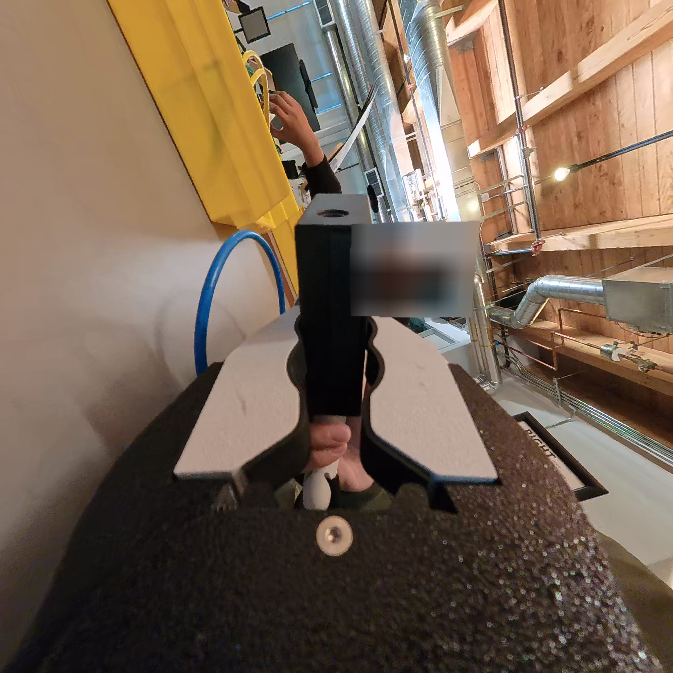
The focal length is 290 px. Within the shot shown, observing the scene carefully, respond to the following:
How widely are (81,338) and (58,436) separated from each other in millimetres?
42

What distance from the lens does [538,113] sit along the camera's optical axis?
8.572ft

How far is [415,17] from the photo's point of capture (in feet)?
9.820

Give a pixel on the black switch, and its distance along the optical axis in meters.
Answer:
(327, 288), 0.100 meters

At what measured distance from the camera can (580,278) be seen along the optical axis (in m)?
2.415

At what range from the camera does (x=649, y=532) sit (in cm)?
207.3

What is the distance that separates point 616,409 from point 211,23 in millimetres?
4281

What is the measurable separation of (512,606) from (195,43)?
1.451ft

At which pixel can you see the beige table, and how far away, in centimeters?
(82, 251), 14.0 centimeters

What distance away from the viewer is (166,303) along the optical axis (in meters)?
0.194

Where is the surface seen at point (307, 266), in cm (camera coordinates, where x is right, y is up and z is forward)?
(-1.0, 2.3, 9.6)

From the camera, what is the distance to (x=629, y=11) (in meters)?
2.053

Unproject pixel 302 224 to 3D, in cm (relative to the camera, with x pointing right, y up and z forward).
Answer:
(-1.1, 3.5, 9.0)

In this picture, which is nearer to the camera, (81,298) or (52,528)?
(52,528)

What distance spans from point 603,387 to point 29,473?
4657 millimetres

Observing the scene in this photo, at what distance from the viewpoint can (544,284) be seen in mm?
2728

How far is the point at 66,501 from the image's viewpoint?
96mm

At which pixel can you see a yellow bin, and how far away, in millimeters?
(199, 100), 305 millimeters

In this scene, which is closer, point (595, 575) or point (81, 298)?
point (595, 575)

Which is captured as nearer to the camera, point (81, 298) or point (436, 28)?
point (81, 298)
